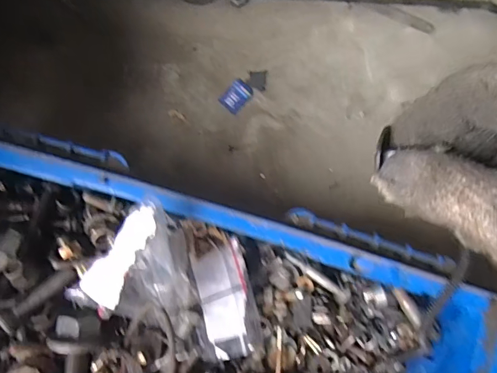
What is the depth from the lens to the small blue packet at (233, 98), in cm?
45.2
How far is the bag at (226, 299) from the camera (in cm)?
30.5
